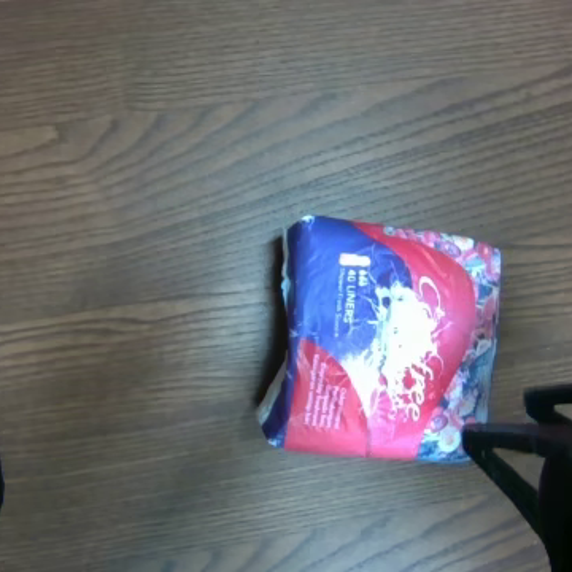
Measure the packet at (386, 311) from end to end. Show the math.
Actual size ~ 13.0 cm
Opposite edges: (366, 456), (398, 228)
Size in the image = sqrt((398 - 366)**2 + (456 - 228)**2) = 230 px
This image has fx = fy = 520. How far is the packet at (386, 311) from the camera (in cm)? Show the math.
Depth = focal length * actual size / size in the image = 520 * 13.0 / 230 = 29.4 cm
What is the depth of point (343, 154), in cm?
35.1
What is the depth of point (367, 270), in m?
0.286
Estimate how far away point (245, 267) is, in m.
0.340
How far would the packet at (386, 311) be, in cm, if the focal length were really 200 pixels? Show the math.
Depth = focal length * actual size / size in the image = 200 * 13.0 / 230 = 11.3 cm
